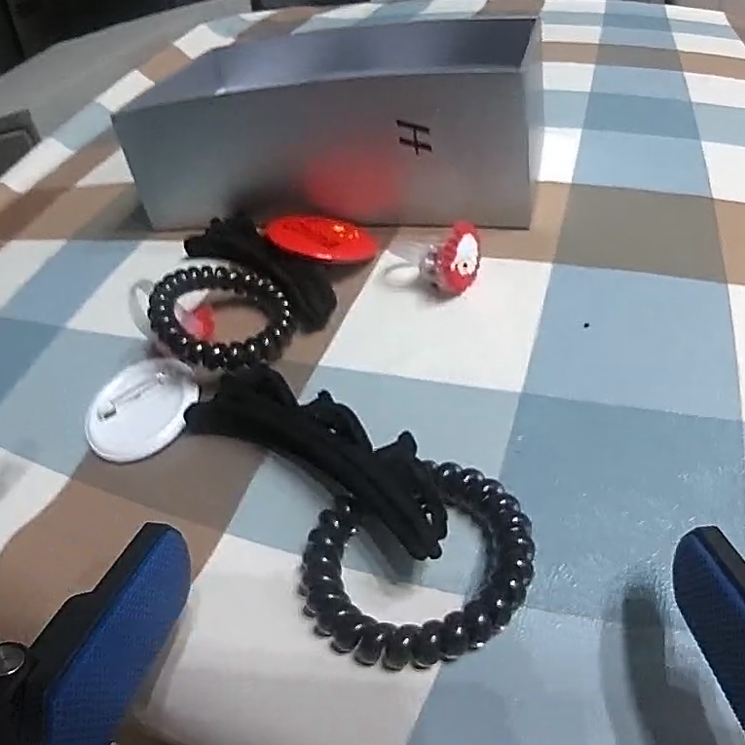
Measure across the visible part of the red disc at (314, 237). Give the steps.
Physical size ≈ 4.4 cm
Edges: (263, 224), (378, 253)
Size in pixels = √((378 - 263)² + (253 - 224)²) = 119 px
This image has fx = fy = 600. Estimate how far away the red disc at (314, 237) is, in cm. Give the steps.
Distance from the camera = focal length · physical size / size in pixels = 600 · 4.4 / 119 = 22.2 cm
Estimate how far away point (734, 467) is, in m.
0.140
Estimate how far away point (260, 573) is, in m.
0.134
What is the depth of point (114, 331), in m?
0.212
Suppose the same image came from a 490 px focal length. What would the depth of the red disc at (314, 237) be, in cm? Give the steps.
Distance from the camera = focal length · physical size / size in pixels = 490 · 4.4 / 119 = 18.1 cm
